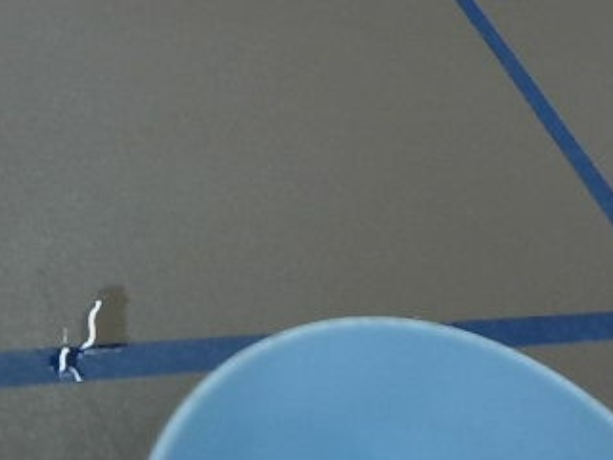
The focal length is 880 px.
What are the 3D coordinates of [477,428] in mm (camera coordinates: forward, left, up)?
(178, -34, -39)

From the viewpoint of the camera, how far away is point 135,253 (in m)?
0.25

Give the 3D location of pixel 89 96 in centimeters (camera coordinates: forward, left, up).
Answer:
(29.2, 7.3, 4.4)

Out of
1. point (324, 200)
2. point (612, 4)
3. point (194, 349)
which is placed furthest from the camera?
point (612, 4)

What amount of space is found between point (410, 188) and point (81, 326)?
0.12m

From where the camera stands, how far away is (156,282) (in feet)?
0.79

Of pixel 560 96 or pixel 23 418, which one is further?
pixel 560 96

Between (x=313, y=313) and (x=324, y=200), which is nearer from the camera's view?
(x=313, y=313)

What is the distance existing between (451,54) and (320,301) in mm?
158

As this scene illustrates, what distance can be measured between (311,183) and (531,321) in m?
0.08

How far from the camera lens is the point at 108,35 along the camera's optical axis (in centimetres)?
32.0

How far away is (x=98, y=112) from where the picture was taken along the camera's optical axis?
288 mm

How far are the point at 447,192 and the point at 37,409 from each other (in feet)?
0.50

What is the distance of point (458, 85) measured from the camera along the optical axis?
349 millimetres

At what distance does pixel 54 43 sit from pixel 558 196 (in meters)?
0.19

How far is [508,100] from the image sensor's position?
349 millimetres

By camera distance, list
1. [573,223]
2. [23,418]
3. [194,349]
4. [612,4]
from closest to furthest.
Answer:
[23,418] < [194,349] < [573,223] < [612,4]

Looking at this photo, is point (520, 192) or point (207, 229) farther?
point (520, 192)

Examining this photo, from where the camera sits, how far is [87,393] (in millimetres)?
213

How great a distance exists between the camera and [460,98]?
0.34 metres

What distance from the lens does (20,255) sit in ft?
0.78

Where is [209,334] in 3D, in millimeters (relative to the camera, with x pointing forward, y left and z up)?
(234, 25, -27)

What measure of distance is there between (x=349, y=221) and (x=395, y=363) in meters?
0.11
